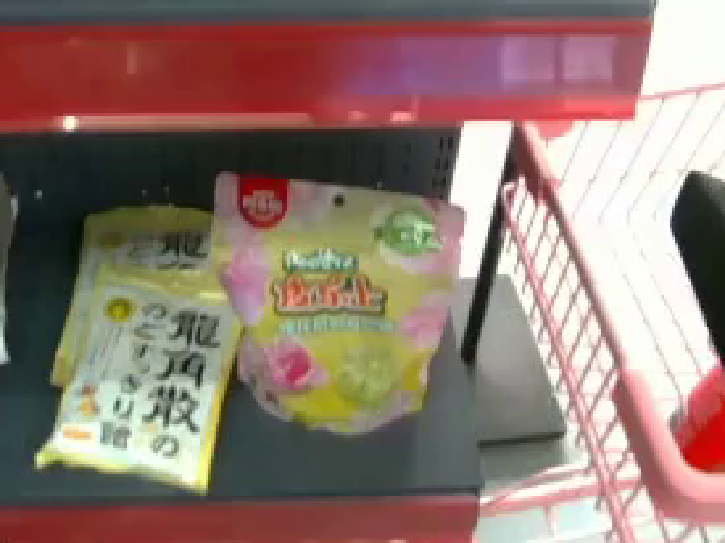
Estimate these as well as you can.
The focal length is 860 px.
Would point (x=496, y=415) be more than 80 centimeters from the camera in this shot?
Yes.
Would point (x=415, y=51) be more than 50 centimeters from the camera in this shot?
No.
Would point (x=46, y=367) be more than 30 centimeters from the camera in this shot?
Yes.
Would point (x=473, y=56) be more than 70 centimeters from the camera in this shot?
No.
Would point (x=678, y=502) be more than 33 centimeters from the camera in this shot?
Yes.
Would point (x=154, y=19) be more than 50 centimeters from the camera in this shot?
No.
